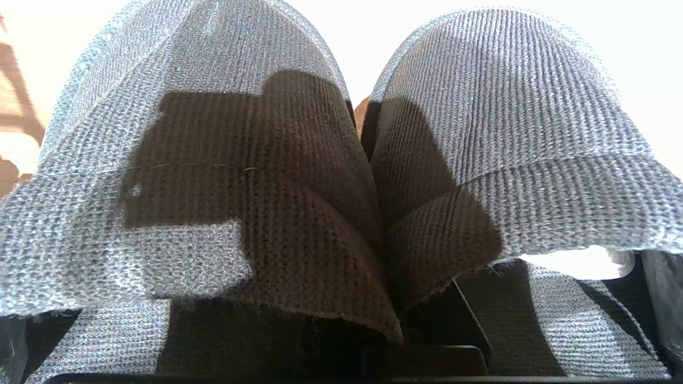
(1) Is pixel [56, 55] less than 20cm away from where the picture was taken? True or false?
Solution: false
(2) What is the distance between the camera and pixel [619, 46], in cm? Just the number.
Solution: 37
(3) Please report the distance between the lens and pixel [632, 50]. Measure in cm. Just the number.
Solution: 37
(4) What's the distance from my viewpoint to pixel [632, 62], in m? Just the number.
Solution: 0.37
